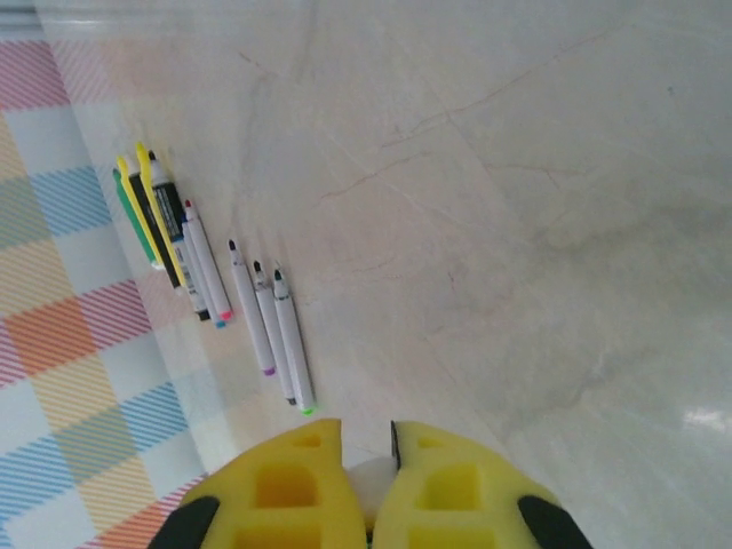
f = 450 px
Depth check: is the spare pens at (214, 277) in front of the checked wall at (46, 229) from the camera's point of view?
Yes.
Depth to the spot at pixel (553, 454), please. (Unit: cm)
13.1
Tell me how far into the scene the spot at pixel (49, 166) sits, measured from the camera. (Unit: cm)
62.1
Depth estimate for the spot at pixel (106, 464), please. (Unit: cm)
66.6
